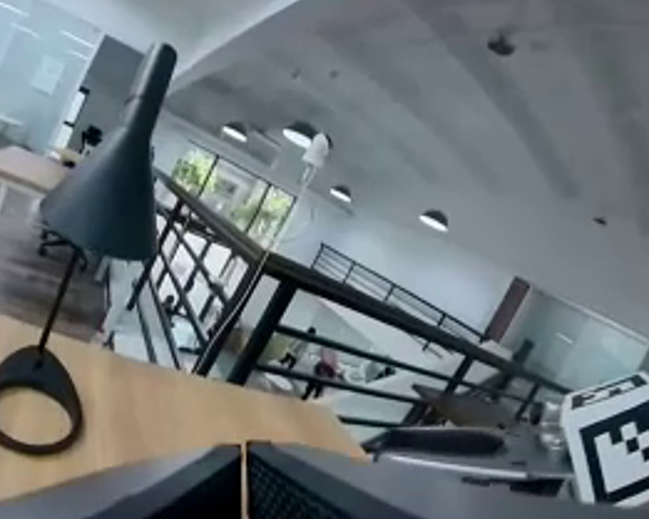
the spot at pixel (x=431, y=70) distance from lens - 12.9 ft.
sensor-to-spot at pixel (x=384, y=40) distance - 12.4 ft.
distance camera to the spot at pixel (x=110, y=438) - 1.4 ft.
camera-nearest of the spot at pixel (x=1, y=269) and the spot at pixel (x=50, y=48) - The spot at pixel (x=1, y=269).
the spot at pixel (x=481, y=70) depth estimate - 11.5 ft.
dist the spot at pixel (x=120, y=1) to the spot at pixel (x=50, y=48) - 3.7 ft.
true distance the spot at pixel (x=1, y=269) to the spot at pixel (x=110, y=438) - 7.5 ft.
